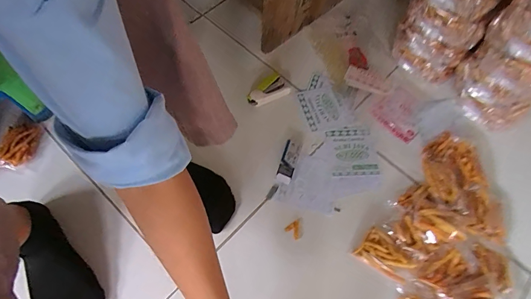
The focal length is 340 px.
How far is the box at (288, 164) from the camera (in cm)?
59.3
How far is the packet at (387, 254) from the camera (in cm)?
52.4
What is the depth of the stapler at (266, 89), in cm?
65.6
